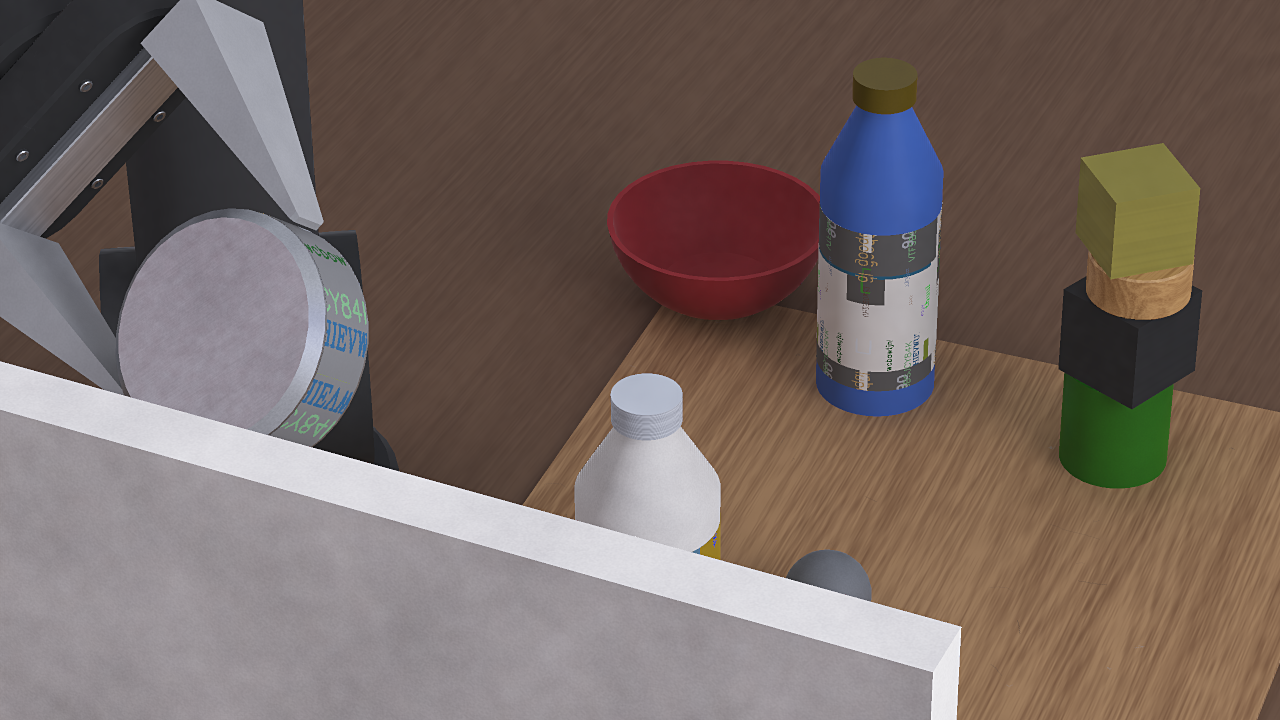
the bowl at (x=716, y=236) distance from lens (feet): 6.3
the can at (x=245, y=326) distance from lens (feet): 4.1
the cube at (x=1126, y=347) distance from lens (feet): 5.6
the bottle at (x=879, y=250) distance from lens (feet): 5.7
